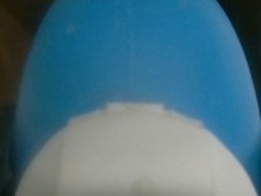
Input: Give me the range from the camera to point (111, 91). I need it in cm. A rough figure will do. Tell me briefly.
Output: The depth of point (111, 91) is 7 centimeters.
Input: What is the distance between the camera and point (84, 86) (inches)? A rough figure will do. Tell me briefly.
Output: Point (84, 86) is at a depth of 3 inches.
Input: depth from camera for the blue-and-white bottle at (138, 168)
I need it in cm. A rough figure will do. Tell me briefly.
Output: From the viewpoint of this photo, the blue-and-white bottle at (138, 168) is 6 centimeters away.
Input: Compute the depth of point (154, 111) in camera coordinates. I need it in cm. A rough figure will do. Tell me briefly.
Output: The camera sees point (154, 111) at a depth of 7 centimeters.
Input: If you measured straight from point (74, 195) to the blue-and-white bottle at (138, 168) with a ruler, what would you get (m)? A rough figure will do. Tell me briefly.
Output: From point (74, 195) to the blue-and-white bottle at (138, 168) it is 0.01 meters.
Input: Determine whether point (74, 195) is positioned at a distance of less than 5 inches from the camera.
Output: yes
